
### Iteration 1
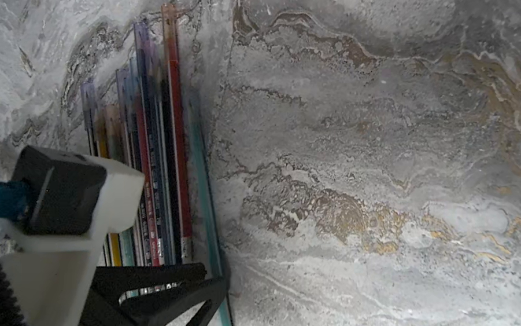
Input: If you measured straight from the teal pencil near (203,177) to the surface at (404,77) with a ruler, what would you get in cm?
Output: 17
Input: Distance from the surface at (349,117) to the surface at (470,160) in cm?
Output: 7

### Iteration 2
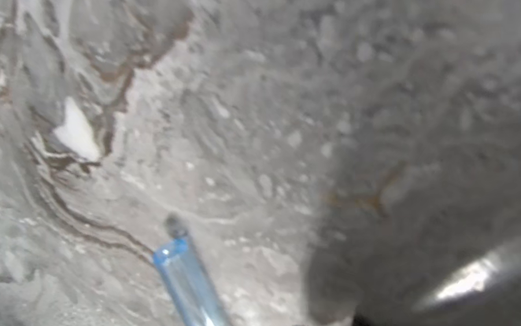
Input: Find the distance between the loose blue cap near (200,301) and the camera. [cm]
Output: 13
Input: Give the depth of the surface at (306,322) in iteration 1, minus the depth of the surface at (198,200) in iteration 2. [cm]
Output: 14
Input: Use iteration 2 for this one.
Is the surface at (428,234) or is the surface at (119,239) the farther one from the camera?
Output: surface at (119,239)
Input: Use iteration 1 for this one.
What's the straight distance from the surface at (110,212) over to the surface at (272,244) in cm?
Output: 10
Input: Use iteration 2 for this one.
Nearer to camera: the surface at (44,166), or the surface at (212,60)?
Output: surface at (212,60)
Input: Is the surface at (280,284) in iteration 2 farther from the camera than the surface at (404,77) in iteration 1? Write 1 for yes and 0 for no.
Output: 0
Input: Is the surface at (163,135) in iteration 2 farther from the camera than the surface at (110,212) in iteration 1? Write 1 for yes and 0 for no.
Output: 0
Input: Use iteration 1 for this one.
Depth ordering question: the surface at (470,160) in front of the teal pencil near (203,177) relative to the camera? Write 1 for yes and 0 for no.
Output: 1
